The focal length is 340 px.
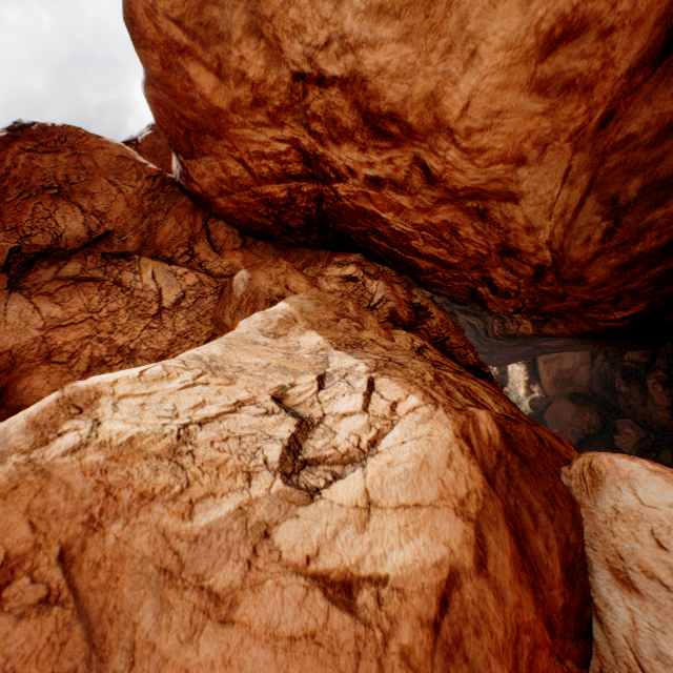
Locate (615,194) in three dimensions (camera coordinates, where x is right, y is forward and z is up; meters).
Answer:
(8.23, 9.92, 4.20)

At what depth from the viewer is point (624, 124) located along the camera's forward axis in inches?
363

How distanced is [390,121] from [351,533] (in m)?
10.7

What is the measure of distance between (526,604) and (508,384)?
114 ft

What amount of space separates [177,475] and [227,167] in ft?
46.5

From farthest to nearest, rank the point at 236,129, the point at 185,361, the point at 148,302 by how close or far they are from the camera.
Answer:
the point at 148,302, the point at 236,129, the point at 185,361

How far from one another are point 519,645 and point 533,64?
39.2 feet

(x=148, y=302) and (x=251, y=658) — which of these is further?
(x=148, y=302)

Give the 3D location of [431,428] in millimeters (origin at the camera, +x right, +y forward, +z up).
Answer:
(1652, 5840, -1597)

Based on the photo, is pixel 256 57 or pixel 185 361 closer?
pixel 185 361

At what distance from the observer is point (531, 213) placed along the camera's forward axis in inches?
423

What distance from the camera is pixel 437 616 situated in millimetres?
4395

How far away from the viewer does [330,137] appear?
11.6 meters

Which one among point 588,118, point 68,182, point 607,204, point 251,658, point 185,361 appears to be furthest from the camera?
point 68,182

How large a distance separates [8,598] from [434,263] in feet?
49.2

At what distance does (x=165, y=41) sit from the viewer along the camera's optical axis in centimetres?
1045

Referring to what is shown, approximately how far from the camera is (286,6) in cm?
891

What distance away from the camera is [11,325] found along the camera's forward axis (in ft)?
41.3

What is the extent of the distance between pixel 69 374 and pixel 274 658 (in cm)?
1277

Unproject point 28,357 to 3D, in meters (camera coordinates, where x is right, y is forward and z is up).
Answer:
(-11.07, 12.11, -0.74)

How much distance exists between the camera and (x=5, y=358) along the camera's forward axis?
1231 centimetres

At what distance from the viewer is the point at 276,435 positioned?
5992mm

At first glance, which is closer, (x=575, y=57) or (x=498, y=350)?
(x=575, y=57)
